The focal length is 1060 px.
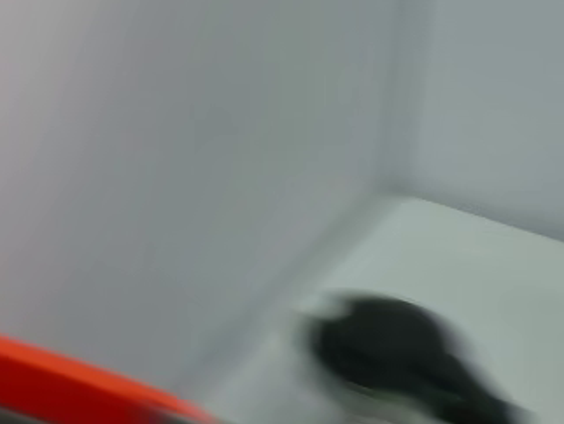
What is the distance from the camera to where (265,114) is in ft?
2.347

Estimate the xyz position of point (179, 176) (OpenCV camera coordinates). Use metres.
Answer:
(-0.060, -0.021, 0.629)

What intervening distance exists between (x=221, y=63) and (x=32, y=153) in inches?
6.77

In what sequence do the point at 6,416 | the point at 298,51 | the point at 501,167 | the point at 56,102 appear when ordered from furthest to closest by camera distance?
1. the point at 501,167
2. the point at 298,51
3. the point at 56,102
4. the point at 6,416

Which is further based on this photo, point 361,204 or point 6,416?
point 361,204

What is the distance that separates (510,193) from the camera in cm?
88.2

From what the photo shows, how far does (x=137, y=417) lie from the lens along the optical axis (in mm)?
341

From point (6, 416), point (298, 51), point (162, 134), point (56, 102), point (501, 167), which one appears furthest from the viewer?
point (501, 167)

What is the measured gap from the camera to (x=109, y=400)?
344 mm

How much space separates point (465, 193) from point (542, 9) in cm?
17.0

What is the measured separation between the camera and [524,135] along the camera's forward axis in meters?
0.855

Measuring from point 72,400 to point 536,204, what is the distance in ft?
1.965

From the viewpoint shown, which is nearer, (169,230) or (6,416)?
(6,416)

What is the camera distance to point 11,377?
14.06 inches

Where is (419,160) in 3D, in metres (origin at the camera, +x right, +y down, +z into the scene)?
(0.117, -0.044, 0.903)

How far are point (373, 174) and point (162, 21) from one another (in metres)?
0.393

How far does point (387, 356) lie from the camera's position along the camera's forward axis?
504 millimetres

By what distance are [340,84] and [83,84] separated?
13.88 inches

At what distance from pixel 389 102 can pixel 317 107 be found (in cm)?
10.4

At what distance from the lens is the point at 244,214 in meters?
0.729

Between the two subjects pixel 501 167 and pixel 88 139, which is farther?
pixel 501 167

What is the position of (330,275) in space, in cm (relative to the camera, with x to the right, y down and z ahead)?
(3.6, 4.8, 79.6)

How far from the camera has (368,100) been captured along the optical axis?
88.8 centimetres
